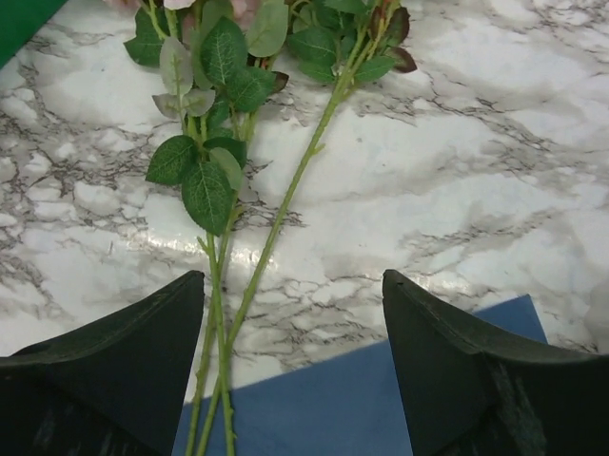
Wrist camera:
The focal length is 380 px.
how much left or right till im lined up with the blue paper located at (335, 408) right 27mm
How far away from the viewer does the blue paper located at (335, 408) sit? 270mm
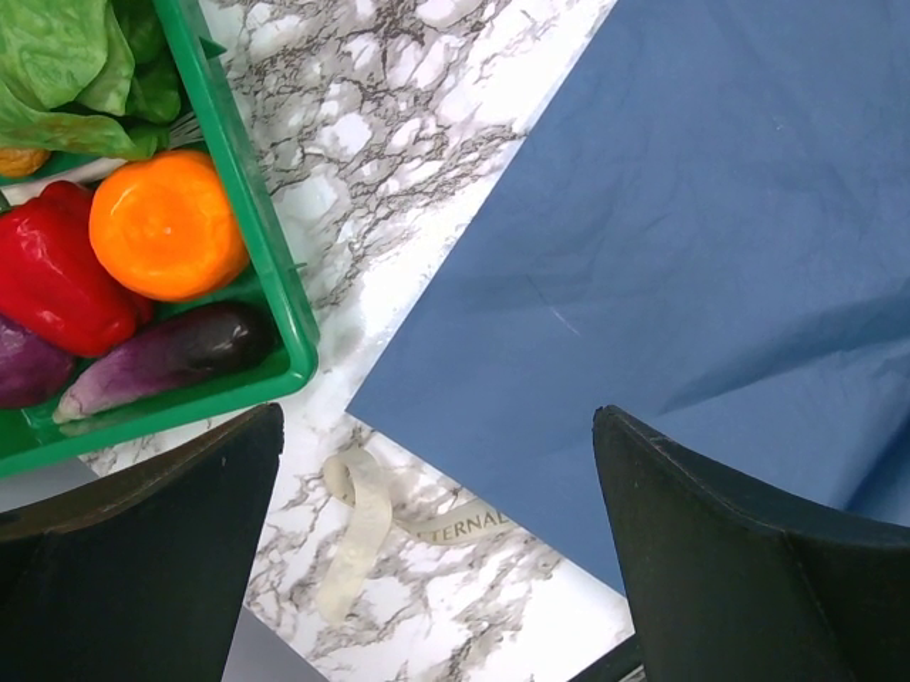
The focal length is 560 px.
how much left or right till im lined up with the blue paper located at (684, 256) right 136mm
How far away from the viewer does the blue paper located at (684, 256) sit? 319mm
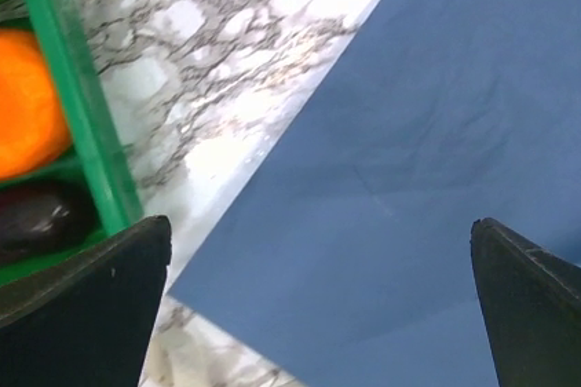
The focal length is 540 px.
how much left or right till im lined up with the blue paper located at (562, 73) right 139mm
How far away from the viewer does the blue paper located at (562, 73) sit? 322mm
